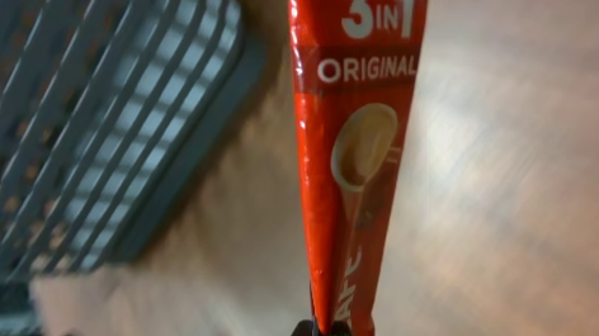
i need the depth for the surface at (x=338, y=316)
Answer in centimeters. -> Approx. 8.3 cm
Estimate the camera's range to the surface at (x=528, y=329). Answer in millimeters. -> Approx. 206 mm
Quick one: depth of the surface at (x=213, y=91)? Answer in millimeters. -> Approx. 400 mm
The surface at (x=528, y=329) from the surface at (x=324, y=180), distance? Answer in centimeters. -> Approx. 19.6 cm
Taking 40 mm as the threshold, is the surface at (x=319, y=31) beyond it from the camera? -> Yes
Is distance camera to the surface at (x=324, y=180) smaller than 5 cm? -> No
